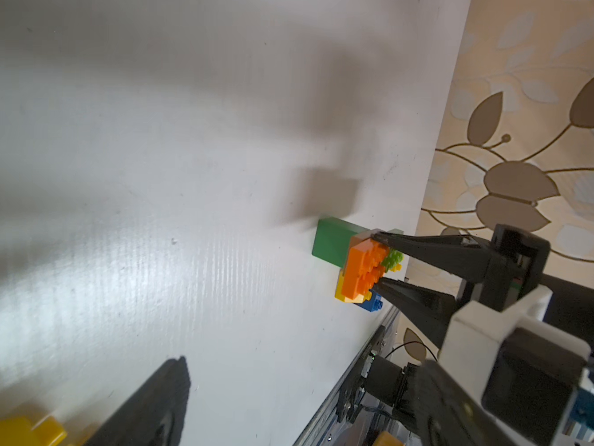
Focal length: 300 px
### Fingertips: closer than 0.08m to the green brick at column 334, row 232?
No.

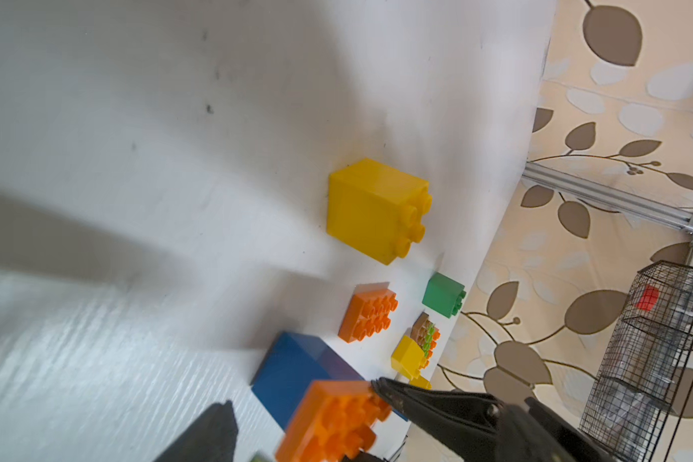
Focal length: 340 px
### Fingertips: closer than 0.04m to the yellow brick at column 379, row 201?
No.

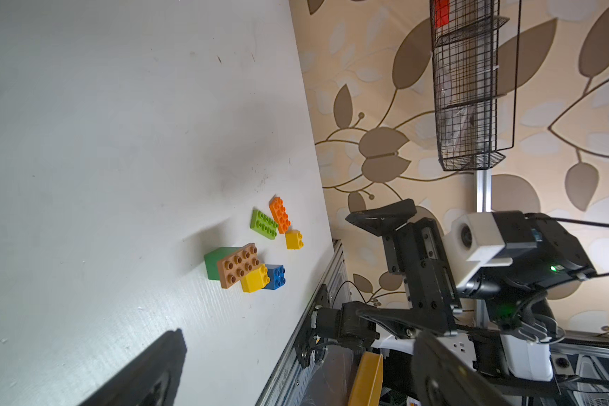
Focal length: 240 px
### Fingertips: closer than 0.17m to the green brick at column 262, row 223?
No.

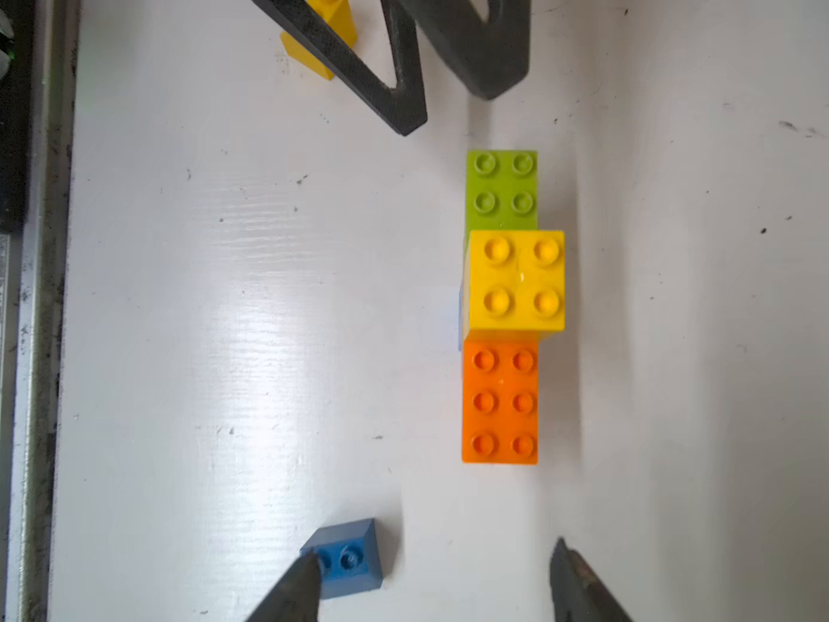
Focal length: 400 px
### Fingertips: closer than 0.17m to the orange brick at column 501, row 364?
Yes.

